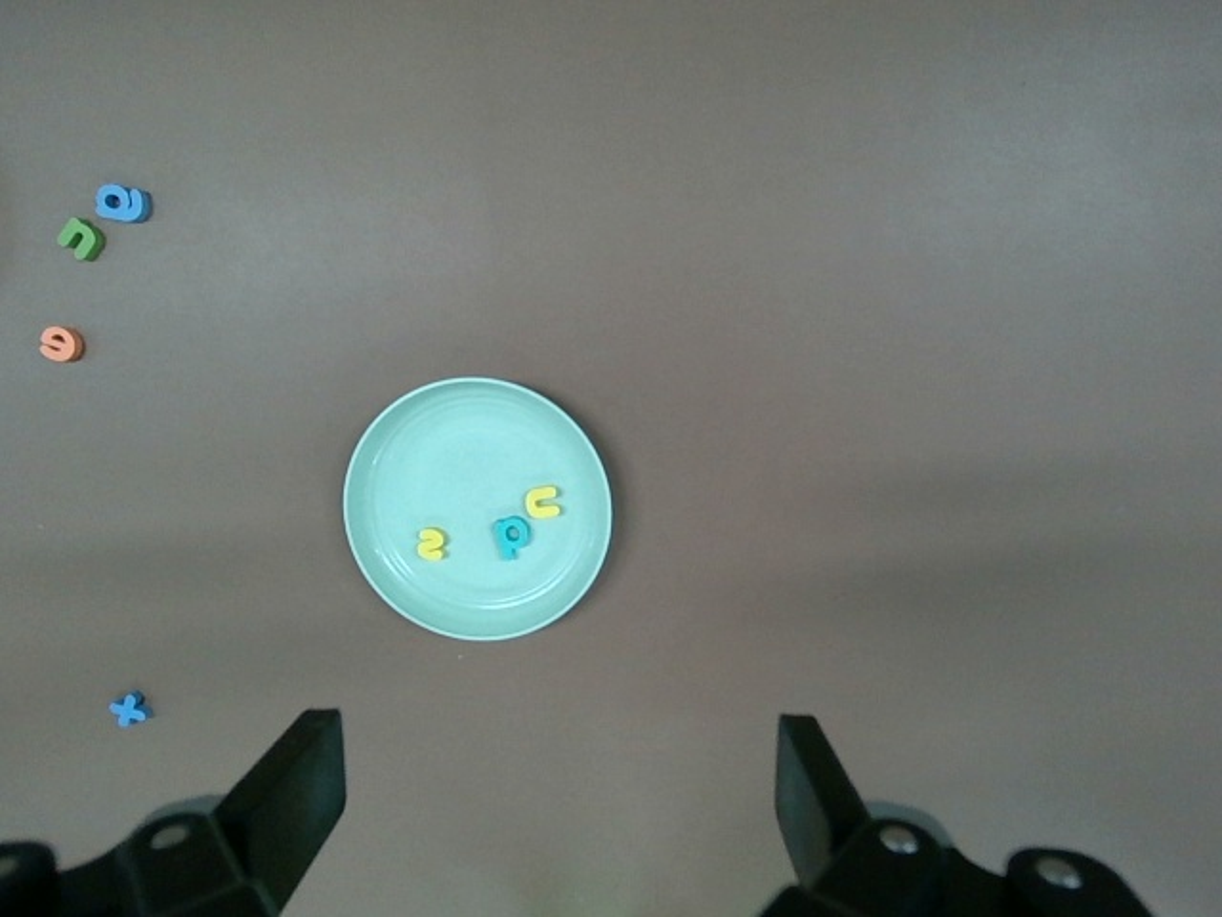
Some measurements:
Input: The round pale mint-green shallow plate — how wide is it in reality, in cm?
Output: 19.7 cm.
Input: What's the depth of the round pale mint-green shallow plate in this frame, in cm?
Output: 55.5 cm.
